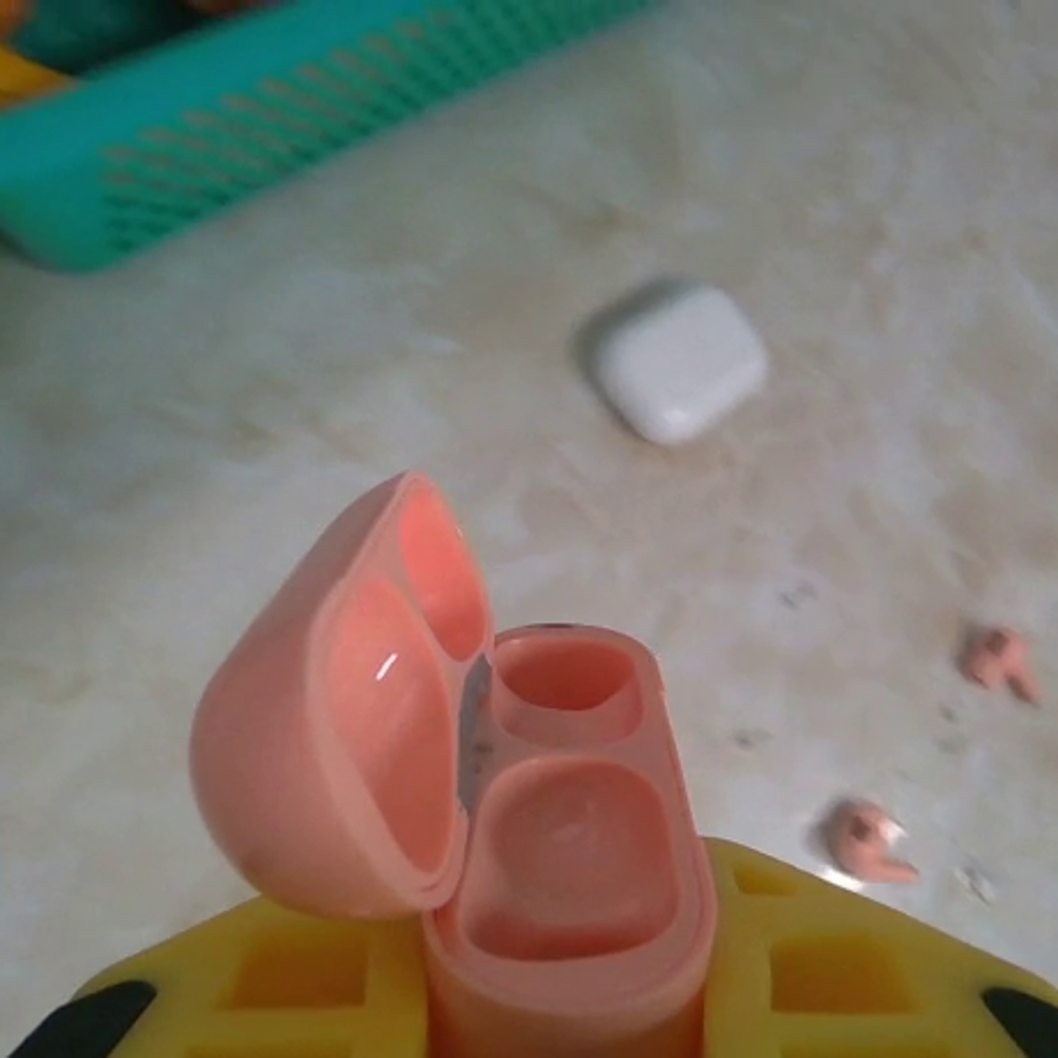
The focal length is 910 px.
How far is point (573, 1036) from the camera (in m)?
0.057
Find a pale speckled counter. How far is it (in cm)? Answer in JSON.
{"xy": [187, 530], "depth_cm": 26.2}
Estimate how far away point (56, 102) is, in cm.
17.3
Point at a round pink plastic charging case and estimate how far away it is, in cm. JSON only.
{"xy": [541, 875], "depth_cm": 7.1}
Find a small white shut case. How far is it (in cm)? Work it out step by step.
Location: (679, 359)
Endpoints: (642, 311), (722, 417)
Span in the image = √((722 - 642)² + (417 - 311)²) = 133 px
Actual span ≈ 4.5 cm
Distance from the camera = focal length × actual span / span in the image = 910 × 4.5 / 133 = 30.8 cm
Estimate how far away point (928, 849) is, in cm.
30.3
